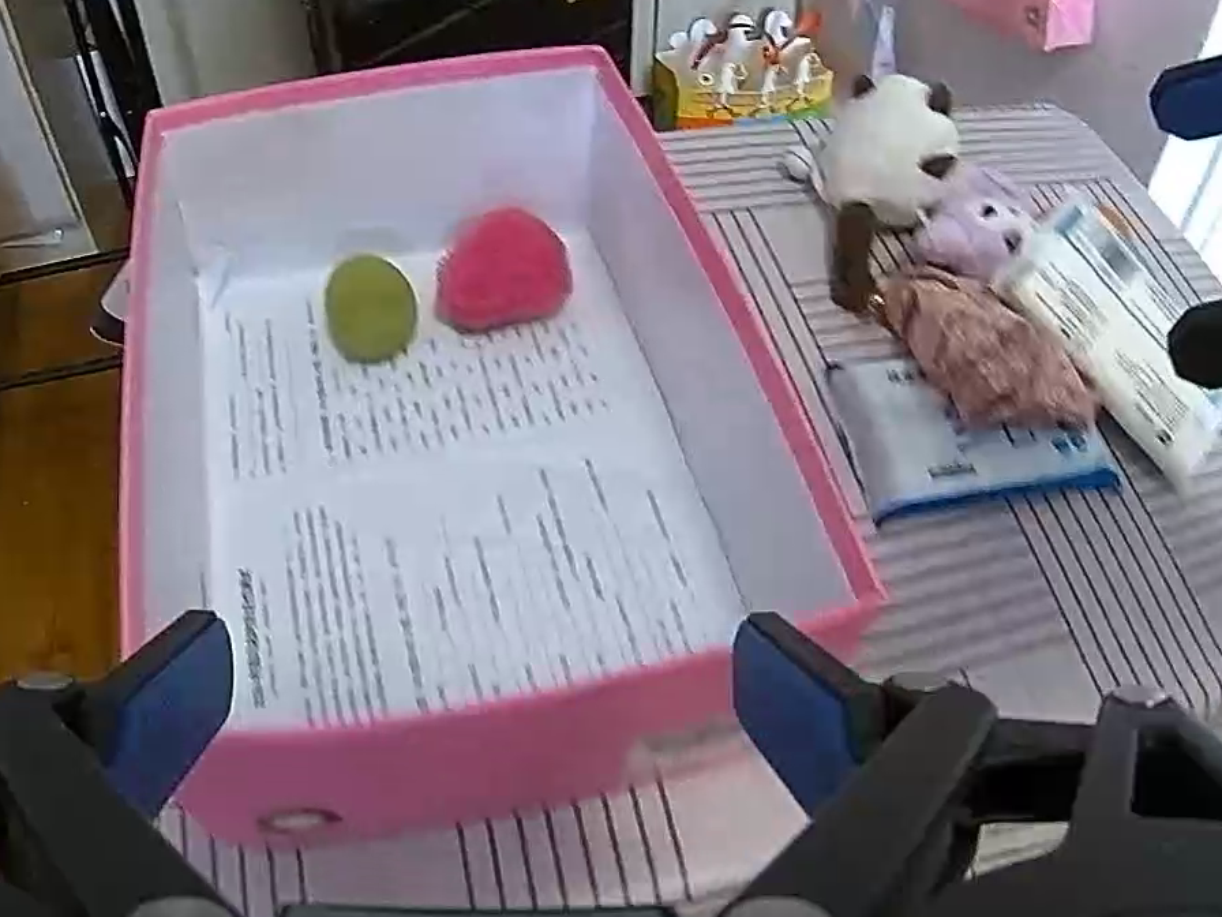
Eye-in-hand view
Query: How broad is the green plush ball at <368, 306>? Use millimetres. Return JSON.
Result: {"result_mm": 42}
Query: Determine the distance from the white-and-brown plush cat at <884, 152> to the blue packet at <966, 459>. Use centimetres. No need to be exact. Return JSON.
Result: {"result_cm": 17}
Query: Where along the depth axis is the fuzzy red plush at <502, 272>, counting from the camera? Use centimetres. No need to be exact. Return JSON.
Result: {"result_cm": 45}
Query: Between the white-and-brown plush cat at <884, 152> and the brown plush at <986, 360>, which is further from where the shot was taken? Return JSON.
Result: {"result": "white-and-brown plush cat"}
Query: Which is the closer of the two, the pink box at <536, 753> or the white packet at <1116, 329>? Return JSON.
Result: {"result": "pink box"}
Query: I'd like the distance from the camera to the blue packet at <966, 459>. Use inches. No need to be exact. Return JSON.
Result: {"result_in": 16}
